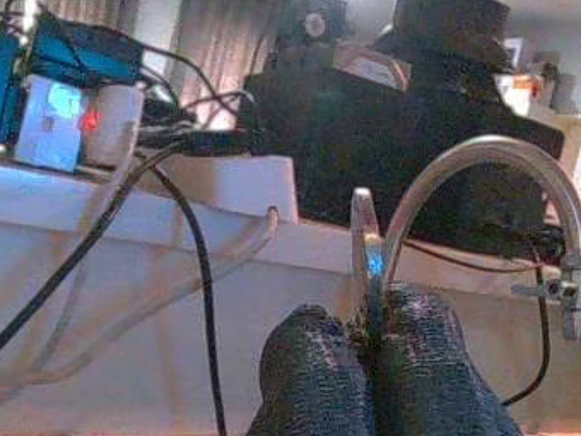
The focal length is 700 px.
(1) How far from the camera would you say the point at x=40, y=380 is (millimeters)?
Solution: 479 mm.
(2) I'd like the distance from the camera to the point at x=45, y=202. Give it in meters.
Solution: 0.452 m.
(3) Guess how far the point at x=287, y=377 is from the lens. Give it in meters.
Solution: 0.076 m.
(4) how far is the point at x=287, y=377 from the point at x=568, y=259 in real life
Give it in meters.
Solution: 0.371 m.
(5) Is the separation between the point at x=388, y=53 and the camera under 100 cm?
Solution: Yep.
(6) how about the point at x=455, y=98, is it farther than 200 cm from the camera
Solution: Nope.
